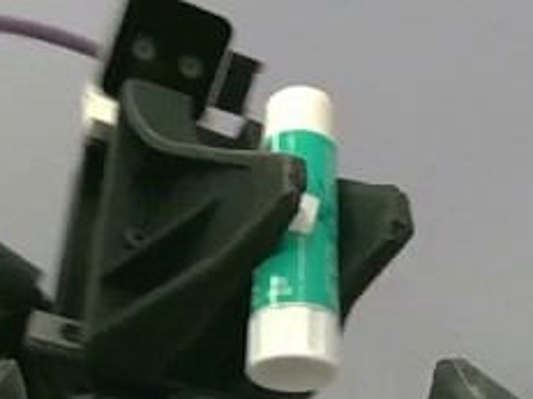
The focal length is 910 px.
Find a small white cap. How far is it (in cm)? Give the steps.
Position in the image: (289, 337)
Edge pixels: (248, 348), (340, 348)
Span in the image = 340 - 248 = 92 px
Actual span ≈ 2.0 cm
Depth = focal length × actual span / span in the image = 910 × 2.0 / 92 = 19.8 cm
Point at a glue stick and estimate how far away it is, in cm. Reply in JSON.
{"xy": [294, 287], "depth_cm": 20.0}
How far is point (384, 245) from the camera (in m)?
0.20
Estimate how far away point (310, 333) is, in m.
0.20
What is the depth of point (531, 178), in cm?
80.6
